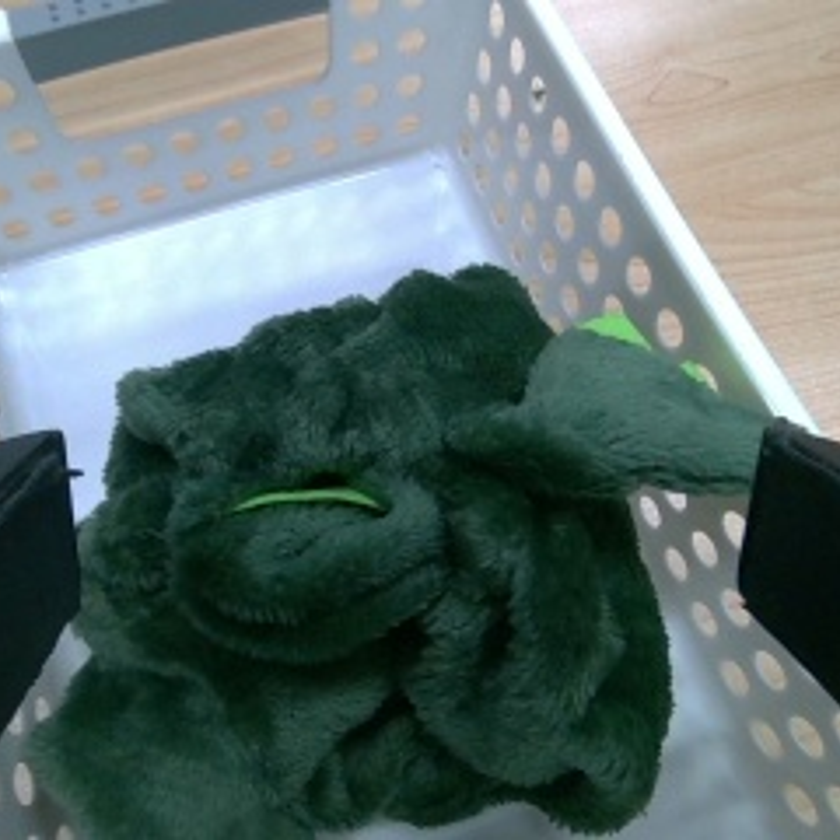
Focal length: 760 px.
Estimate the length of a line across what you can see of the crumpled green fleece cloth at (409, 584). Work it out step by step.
Actual span ≈ 11.3 cm
Edges: (102, 502), (666, 653)
Span in the image = √((666 - 102)² + (653 - 502)²) = 584 px
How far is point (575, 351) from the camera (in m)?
0.132
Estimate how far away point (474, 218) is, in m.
0.241
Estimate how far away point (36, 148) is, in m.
0.210
